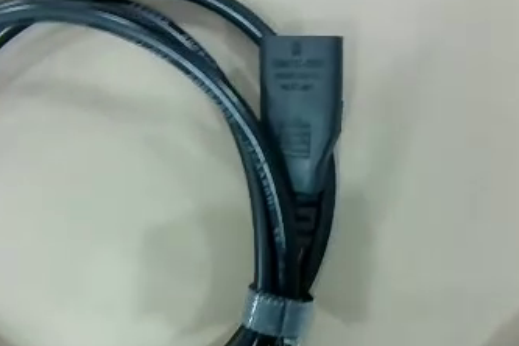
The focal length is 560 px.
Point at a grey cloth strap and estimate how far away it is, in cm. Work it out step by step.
Pixel: (275, 315)
Opposite edges: (246, 311), (307, 322)
Apparent size = √((307 − 246)² + (322 − 311)²) = 62 px
Real size ≈ 1.8 cm
Distance from the camera = focal length × real size ÷ apparent size = 560 × 1.8 ÷ 62 = 16.3 cm
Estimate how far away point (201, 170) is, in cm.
17.4
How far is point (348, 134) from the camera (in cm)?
17.1
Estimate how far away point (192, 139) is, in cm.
17.3
